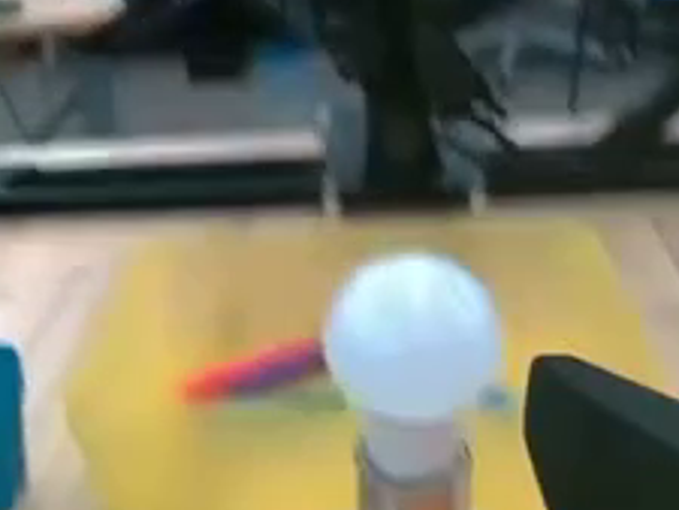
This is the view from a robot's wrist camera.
* **distance from camera to the spot at pixel <4, 218>:** 790 mm
* **farther one between the spot at pixel <520, 396> and the spot at pixel <430, 82>:** The spot at pixel <430, 82>
* **distance the spot at pixel <430, 82> to the spot at pixel <221, 433>:** 387 mm
* **shallower of the spot at pixel <420, 230> and the spot at pixel <224, 351>:** The spot at pixel <224, 351>
* **closer to camera (the spot at pixel <221, 433> vs the spot at pixel <517, 294>):** The spot at pixel <221, 433>
